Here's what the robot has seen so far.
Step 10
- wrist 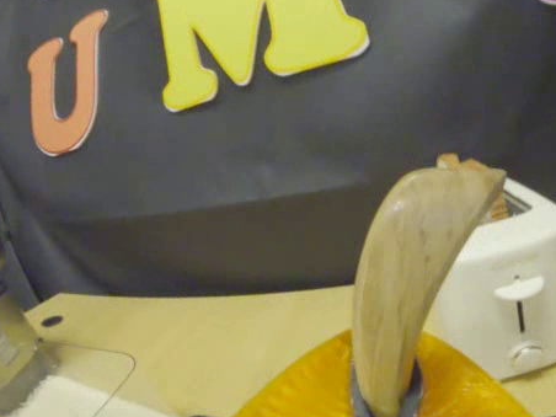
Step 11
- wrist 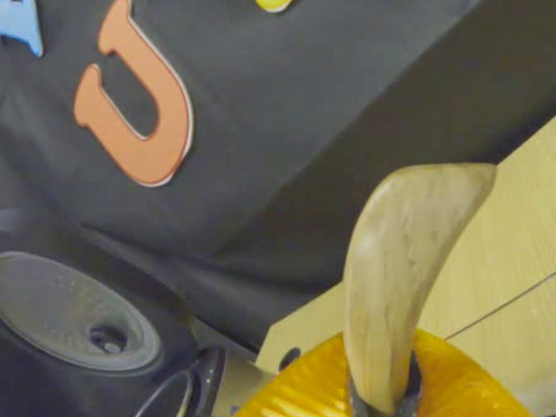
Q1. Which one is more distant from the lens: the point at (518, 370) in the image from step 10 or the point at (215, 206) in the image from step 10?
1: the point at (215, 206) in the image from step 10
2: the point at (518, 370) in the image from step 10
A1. 1

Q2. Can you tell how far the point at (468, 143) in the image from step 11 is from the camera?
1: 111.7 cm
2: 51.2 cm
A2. 2

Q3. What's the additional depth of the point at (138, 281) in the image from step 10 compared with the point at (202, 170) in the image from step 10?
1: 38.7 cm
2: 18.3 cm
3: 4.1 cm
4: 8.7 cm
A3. 2

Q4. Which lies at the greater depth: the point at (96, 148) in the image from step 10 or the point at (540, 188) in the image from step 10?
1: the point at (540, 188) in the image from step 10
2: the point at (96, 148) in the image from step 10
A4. 2

